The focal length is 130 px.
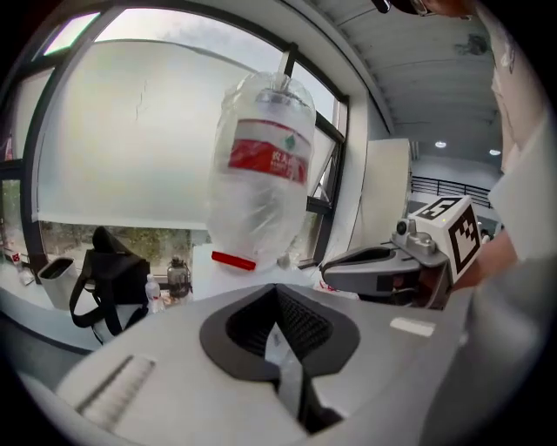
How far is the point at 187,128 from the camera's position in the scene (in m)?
0.597

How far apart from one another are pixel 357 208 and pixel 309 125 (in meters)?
1.232

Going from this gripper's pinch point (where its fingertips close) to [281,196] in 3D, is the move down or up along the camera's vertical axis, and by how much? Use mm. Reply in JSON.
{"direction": "up", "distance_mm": 103}

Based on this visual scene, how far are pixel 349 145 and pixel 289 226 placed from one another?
1.585 metres

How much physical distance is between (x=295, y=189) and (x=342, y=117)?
1.820 metres

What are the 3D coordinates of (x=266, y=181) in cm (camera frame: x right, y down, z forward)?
(-1.7, -7.3, 23.2)

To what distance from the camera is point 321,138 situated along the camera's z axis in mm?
1238

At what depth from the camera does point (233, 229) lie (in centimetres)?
24.8

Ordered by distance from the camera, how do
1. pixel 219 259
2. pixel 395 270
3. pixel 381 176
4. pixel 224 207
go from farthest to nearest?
1. pixel 381 176
2. pixel 219 259
3. pixel 224 207
4. pixel 395 270

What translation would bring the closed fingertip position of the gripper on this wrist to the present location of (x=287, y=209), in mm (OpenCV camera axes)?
(16, -79, 162)

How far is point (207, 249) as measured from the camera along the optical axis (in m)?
0.397

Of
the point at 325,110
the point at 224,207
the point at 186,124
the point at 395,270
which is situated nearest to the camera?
the point at 395,270

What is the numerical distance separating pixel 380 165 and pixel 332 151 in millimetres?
583

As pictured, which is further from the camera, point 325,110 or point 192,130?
point 325,110

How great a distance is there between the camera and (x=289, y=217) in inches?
11.19

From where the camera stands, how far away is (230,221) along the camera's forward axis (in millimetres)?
243

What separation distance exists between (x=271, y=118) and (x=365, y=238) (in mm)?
1328

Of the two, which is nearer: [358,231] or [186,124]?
[186,124]

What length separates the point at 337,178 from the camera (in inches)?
54.11

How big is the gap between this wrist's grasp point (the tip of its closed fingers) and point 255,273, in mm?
226

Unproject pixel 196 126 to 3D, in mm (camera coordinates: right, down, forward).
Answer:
(-485, -578, 621)

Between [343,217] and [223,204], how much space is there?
1.394m

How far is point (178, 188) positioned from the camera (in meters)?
0.667

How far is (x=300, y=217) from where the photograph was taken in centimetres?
32.2

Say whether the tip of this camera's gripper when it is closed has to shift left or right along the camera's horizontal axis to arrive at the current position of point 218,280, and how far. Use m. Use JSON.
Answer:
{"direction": "left", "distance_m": 0.135}

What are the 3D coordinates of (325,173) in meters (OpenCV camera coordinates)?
(0.592, -0.575, 1.460)

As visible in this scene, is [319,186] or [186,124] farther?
[319,186]
